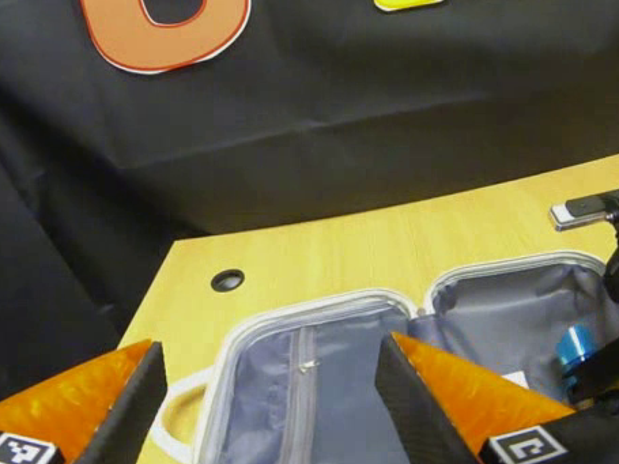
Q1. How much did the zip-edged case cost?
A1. Can't tell from the photo.

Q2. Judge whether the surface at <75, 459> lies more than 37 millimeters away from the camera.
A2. Yep

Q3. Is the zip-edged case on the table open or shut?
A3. The case is open.

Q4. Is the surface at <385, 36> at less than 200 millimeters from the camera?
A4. Nope

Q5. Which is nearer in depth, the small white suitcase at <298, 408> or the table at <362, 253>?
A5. The small white suitcase, by the look of it.

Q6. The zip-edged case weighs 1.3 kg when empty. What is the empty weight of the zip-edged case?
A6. The case weighs 1.3 kg when empty.

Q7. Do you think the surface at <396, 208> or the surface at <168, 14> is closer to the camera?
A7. The surface at <168, 14> is nearer.

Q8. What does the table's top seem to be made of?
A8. It seems to be made of light-coloured wood or a wood-look laminate.

